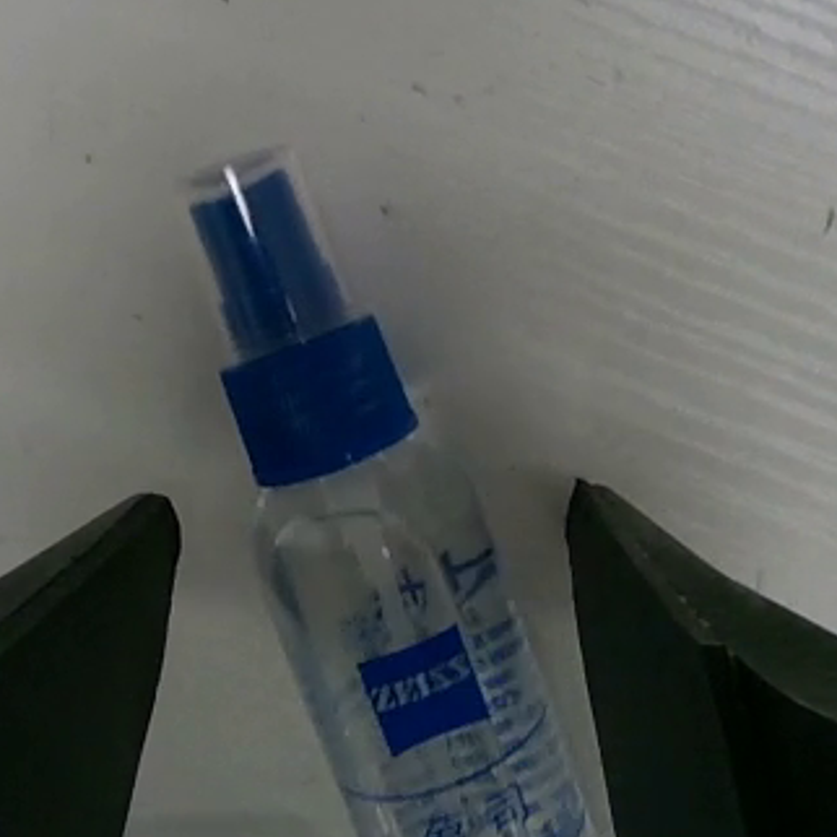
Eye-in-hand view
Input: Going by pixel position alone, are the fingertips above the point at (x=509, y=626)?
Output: yes
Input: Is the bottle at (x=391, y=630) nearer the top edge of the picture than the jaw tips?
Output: no
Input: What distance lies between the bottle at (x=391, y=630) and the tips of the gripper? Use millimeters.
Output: 21 millimeters
